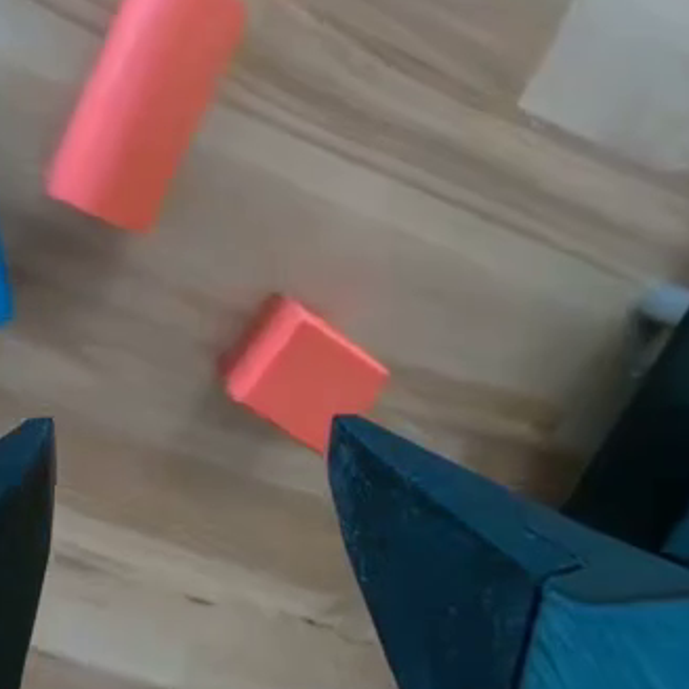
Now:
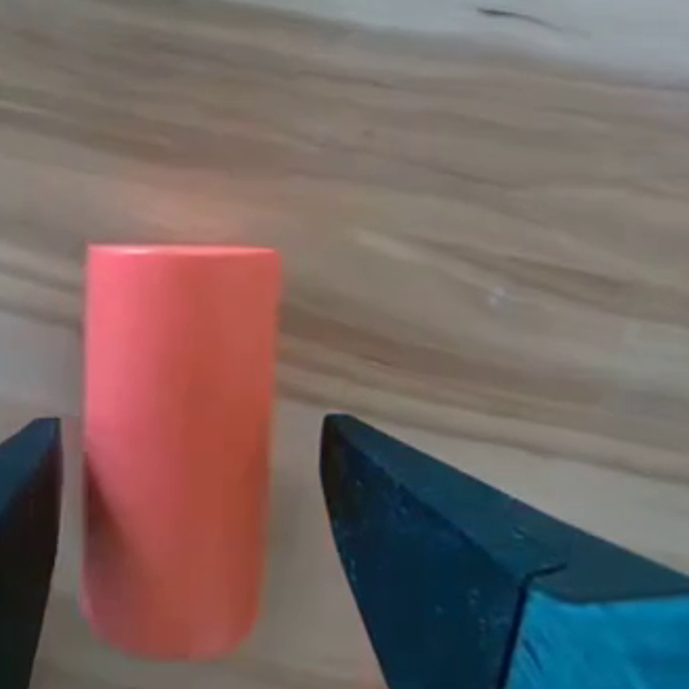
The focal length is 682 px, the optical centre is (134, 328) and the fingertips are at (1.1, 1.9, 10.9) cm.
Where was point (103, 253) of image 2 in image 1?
out of view
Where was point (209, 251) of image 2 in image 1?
out of view
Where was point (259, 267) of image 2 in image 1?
[229, 1]
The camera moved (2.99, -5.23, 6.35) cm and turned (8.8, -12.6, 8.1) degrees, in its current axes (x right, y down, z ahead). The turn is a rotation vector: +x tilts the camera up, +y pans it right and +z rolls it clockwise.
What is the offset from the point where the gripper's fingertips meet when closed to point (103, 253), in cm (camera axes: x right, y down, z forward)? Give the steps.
Same point in image 1: out of view, so can't triangulate
Estimated depth ~ 9.8 cm
Right of the camera = (x - centre x) * depth / focal length = (103 - 134) * 9.8 / 682 = -0.4 cm
Down from the camera = (y - centre y) * depth / focal length = (253 - 328) * 9.8 / 682 = -1.1 cm
From the fingertips = (right, down, depth) - fingertips = (-0.4, -1.1, 9.8) - (1.1, 1.9, 10.9) = (-1.5, -3.0, -1.1) cm
Between the fingers? no
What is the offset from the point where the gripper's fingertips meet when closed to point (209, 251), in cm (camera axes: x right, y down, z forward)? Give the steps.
Same point in image 1: out of view, so can't triangulate
Estimated depth ~ 9.7 cm
Right of the camera = (x - centre x) * depth / focal length = (209 - 134) * 9.7 / 682 = 1.1 cm
Down from the camera = (y - centre y) * depth / focal length = (251 - 328) * 9.7 / 682 = -1.1 cm
From the fingertips = (right, down, depth) - fingertips = (1.1, -1.1, 9.7) - (1.1, 1.9, 10.9) = (0.0, -3.0, -1.2) cm
Between the fingers? no
